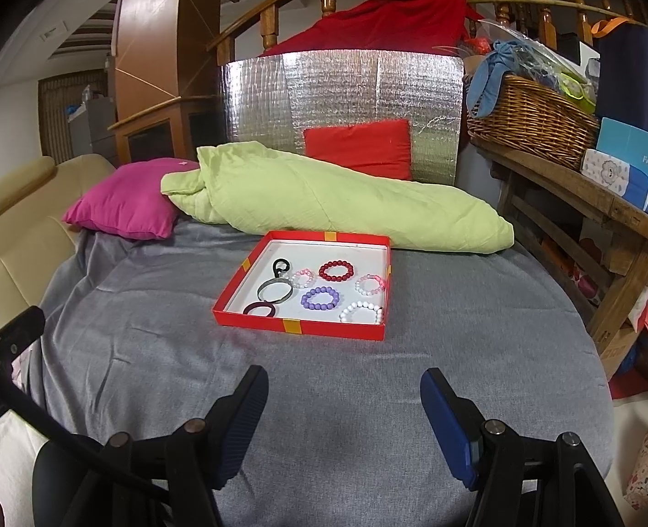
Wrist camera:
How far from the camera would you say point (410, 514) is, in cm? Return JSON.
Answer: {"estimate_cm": 18.5}
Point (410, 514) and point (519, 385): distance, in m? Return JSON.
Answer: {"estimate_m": 0.224}
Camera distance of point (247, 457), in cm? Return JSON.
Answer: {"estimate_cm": 24.5}
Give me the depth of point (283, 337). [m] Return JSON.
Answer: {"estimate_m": 0.395}
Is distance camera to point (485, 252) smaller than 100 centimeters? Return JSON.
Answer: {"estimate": true}
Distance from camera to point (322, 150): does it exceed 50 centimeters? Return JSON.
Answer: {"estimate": true}
